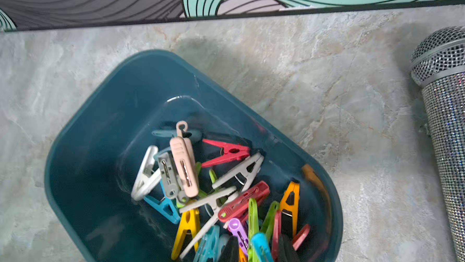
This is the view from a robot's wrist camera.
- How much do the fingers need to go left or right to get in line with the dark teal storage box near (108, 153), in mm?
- Left: 174 mm.
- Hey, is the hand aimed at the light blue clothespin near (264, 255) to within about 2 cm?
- No.
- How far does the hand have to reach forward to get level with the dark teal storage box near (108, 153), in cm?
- About 12 cm.
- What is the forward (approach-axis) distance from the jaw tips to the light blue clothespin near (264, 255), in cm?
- About 3 cm.
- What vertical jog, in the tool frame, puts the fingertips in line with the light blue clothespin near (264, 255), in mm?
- Down: 49 mm.
